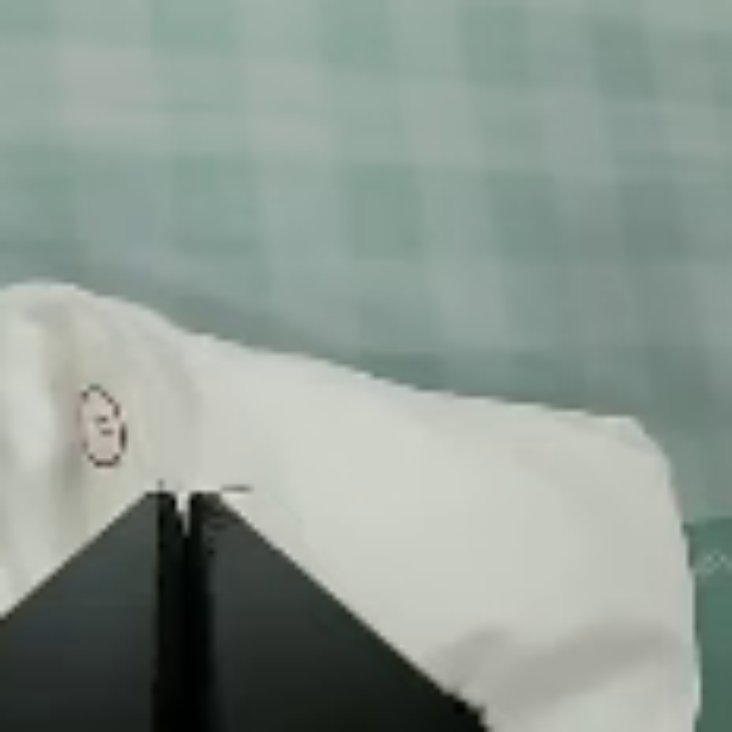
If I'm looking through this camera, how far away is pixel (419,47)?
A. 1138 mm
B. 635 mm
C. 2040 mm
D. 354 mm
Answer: B. 635 mm
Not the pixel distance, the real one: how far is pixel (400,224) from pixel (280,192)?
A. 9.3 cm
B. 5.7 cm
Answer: B. 5.7 cm
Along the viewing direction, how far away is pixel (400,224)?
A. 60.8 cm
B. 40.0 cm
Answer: A. 60.8 cm
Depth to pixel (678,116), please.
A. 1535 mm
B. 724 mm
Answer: B. 724 mm
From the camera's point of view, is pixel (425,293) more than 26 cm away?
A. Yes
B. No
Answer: A. Yes
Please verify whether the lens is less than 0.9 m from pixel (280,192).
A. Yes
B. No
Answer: A. Yes
